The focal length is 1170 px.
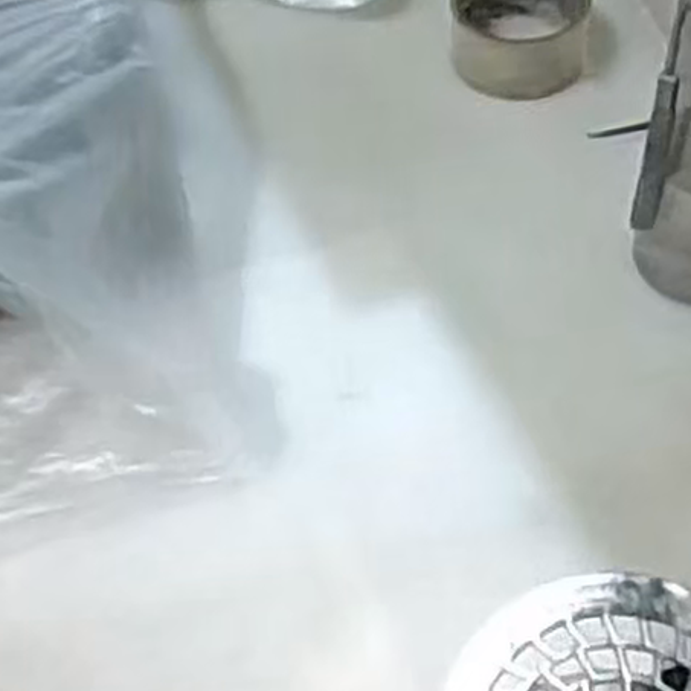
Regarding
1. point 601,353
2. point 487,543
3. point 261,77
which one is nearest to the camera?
point 487,543

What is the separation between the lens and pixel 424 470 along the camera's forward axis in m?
0.58

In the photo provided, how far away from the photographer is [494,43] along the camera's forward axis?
0.73 meters

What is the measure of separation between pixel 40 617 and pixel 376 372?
20.7cm

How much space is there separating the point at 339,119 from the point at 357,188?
0.208 ft

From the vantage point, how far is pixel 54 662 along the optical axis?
550 mm

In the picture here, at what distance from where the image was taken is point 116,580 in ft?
1.86

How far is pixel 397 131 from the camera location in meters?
0.74

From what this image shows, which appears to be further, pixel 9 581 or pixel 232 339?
pixel 232 339

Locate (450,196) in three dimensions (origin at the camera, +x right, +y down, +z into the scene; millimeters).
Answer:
(63, -89, 697)

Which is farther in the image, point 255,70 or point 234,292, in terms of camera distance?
point 255,70

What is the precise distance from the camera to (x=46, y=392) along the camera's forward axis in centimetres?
60.6

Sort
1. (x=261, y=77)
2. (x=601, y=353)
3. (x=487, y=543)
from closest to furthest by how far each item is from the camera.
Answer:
(x=487, y=543), (x=601, y=353), (x=261, y=77)

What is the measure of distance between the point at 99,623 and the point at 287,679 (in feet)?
0.32

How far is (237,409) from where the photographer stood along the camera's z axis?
2.012 feet

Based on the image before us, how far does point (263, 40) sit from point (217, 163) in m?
0.12

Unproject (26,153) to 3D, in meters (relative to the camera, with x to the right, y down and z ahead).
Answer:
(-0.147, -0.089, 0.539)

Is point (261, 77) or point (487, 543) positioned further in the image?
point (261, 77)

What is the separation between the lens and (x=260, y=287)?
2.186 feet

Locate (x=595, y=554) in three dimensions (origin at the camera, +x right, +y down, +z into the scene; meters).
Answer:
(0.116, 0.097, 0.546)

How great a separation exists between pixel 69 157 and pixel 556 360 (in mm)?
267

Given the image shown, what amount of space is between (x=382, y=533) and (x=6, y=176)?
0.24 meters

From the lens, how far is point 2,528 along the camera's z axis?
1.909 ft
